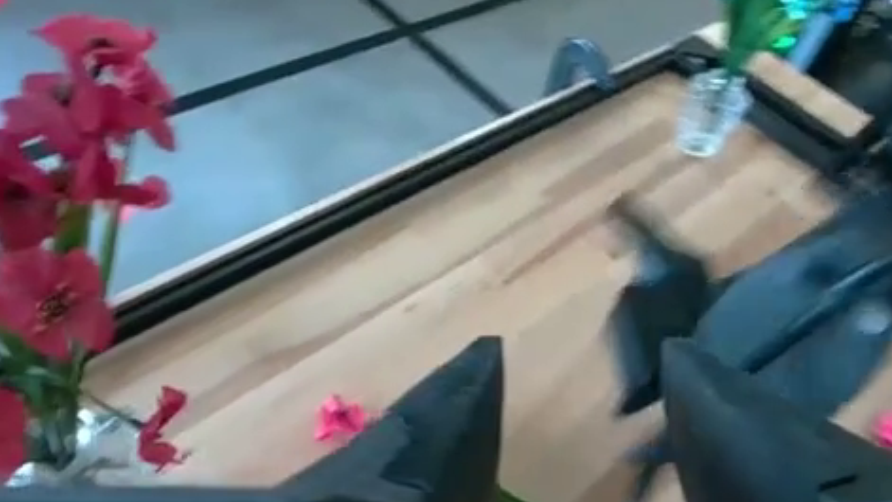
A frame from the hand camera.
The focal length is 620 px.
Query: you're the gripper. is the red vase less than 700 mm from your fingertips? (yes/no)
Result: yes
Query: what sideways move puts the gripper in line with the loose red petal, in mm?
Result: It comes to 162 mm left.
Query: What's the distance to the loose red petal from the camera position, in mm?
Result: Close to 465 mm.
